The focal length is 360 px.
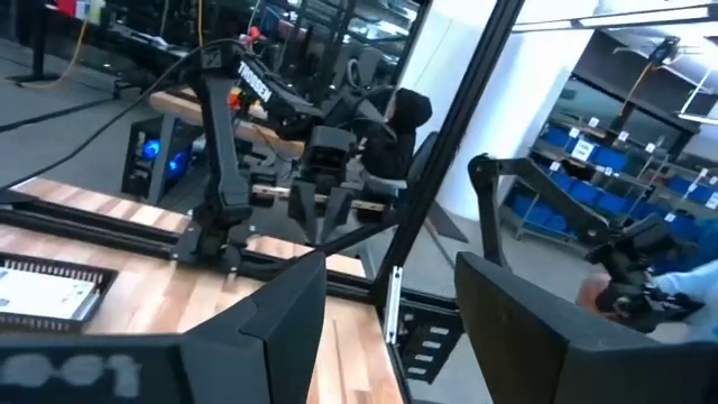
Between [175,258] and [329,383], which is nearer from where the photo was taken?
[329,383]

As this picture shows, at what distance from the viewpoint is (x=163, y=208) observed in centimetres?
210.8

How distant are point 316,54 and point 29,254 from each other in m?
3.615

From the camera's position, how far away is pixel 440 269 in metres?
3.107

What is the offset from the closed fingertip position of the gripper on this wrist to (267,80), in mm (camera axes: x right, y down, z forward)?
(-163, -223, 482)

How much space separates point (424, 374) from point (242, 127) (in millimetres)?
1454

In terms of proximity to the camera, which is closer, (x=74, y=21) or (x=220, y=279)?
(x=220, y=279)

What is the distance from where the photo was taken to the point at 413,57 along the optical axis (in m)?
4.487

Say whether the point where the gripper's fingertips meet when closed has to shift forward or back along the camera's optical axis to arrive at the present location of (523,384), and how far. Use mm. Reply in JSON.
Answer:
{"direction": "back", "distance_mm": 39}

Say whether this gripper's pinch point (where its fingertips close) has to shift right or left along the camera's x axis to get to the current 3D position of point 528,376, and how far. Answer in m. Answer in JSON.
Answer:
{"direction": "right", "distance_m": 0.022}

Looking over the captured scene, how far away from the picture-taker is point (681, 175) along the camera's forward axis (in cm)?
463.8

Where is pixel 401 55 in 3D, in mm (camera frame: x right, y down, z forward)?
(502, -1901, 4597)

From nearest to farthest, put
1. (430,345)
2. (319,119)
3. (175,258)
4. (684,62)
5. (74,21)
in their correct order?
1. (319,119)
2. (175,258)
3. (430,345)
4. (74,21)
5. (684,62)

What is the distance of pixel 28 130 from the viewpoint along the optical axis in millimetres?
2696

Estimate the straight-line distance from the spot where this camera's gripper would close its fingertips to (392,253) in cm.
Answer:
65.3

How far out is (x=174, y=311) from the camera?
57.9 cm

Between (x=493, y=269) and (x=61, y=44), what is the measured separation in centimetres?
542.7

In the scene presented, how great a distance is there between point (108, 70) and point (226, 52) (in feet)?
14.908

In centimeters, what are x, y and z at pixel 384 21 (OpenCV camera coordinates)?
(28.4, -228.9, 451.2)

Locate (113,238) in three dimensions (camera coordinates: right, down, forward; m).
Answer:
(-0.456, 0.060, 0.665)

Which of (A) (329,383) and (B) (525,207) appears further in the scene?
(B) (525,207)

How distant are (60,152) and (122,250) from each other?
262.8 centimetres

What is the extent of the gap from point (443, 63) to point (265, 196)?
4.336 metres

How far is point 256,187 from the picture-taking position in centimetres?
47.5

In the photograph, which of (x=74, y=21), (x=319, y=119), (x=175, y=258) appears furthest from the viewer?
(x=74, y=21)

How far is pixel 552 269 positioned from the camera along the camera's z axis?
413.9 cm

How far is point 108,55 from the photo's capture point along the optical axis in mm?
4036
